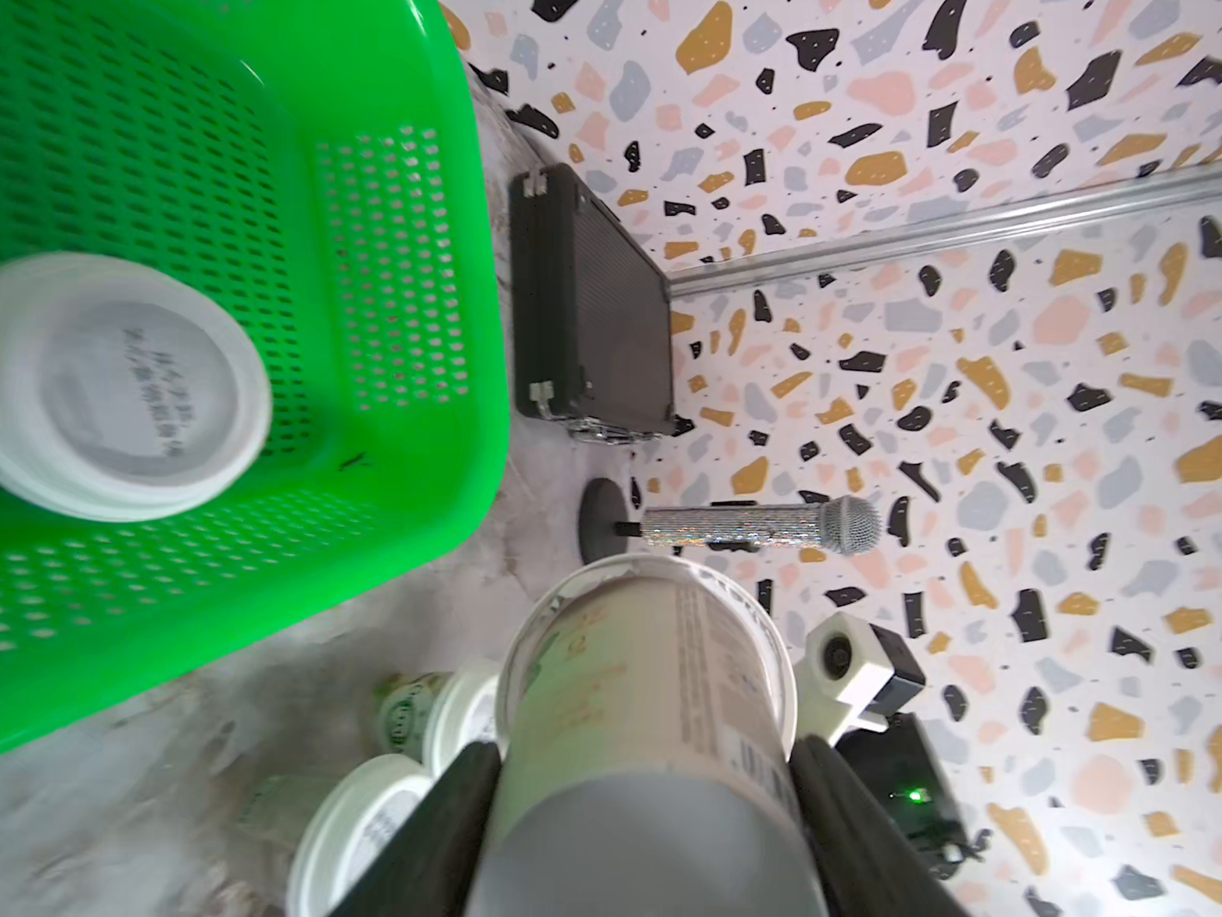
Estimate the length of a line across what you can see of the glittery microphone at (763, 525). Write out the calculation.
Real size ≈ 27.9 cm
Opposite edges: (615, 525), (879, 525)
Apparent size = 879 − 615 = 264 px
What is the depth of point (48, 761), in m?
0.190
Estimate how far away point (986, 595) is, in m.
0.657
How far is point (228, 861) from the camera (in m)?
0.242
